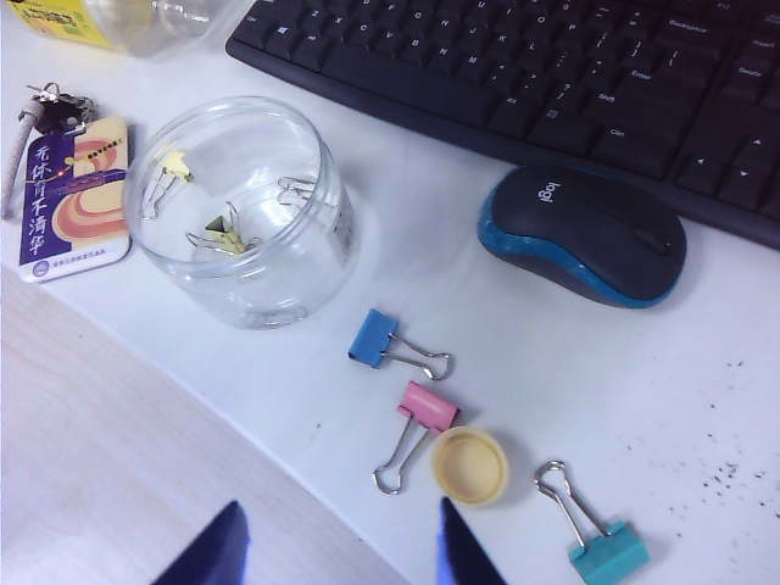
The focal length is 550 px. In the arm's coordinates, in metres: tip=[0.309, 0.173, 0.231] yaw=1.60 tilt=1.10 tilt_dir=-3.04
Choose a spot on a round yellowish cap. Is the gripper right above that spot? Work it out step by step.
Round yellowish cap: pixel (469, 463)
Where the gripper would land: (430, 577)
Gap right in the picture ≈ 0.018 m
Gap up in the picture ≈ 0.043 m
Picture right, in the arm's axes = (cos(yaw), sin(yaw)) = (cos(1.60), sin(1.60)) = (-0.029, 1.000)
Picture up, in the arm's axes = (-sin(yaw), cos(yaw)) = (-1.000, -0.029)
Move = gap right * picture right + gap up * picture up = 0.018 * (-0.029, 1.000) + 0.043 * (-1.000, -0.029) = (-0.044, 0.017) m
Target = tip + move = (0.309, 0.173) + (-0.044, 0.017) = (0.265, 0.190) m
Length of the move = sqrt((-0.044)^2 + 0.017^2) = 0.047 m
Lined up (within 0.02 m)? 0.047 >= 0.02, so no
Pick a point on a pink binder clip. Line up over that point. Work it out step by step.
Pink binder clip: pixel (421, 405)
Where the gripper would land: (430, 577)
Gap right in the picture ≈ -0.002 m
Gap up in the picture ≈ 0.068 m
Picture right, in the arm's axes = (cos(yaw), sin(yaw)) = (cos(1.60), sin(1.60)) = (-0.029, 1.000)
Picture up, in the arm's axes = (-sin(yaw), cos(yaw)) = (-1.000, -0.029)
Move = gap right * picture right + gap up * picture up = -0.002 * (-0.029, 1.000) + 0.068 * (-1.000, -0.029) = (-0.068, -0.004) m
Target = tip + move = (0.309, 0.173) + (-0.068, -0.004) = (0.241, 0.169) m
Length of the move = sqrt((-0.068)^2 + (-0.004)^2) = 0.068 m
Lined up to begin with (within 0.02 m)? 0.068 >= 0.02, so no
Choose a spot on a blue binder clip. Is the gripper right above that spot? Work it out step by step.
Blue binder clip: pixel (378, 332)
Where the gripper would land: (430, 577)
Gap right in the picture ≈ -0.023 m
Gap up in the picture ≈ 0.106 m
Picture right, in the arm's axes = (cos(yaw), sin(yaw)) = (cos(1.60), sin(1.60)) = (-0.029, 1.000)
Picture up, in the arm's axes = (-sin(yaw), cos(yaw)) = (-1.000, -0.029)
Move = gap right * picture right + gap up * picture up = -0.023 * (-0.029, 1.000) + 0.106 * (-1.000, -0.029) = (-0.105, -0.026) m
Target = tip + move = (0.309, 0.173) + (-0.105, -0.026) = (0.204, 0.147) m
Length of the move = sqrt((-0.105)^2 + (-0.026)^2) = 0.108 m
Lined up (within 0.02 m)? 0.108 >= 0.02, so no
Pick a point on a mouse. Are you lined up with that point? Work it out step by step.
Mouse: pixel (591, 232)
Where the gripper would land: (430, 577)
Gap right in the picture ≈ 0.078 m
Gap up in the picture ≈ 0.137 m
Picture right, in the arm's axes = (cos(yaw), sin(yaw)) = (cos(1.60), sin(1.60)) = (-0.029, 1.000)
Picture up, in the arm's axes = (-sin(yaw), cos(yaw)) = (-1.000, -0.029)
Move = gap right * picture right + gap up * picture up = 0.078 * (-0.029, 1.000) + 0.137 * (-1.000, -0.029) = (-0.139, 0.074) m
Target = tip + move = (0.309, 0.173) + (-0.139, 0.074) = (0.170, 0.247) m
Length of the move = sqrt((-0.139)^2 + 0.074^2) = 0.157 m
Lined up (within 0.02 m)? 0.157 >= 0.02, so no
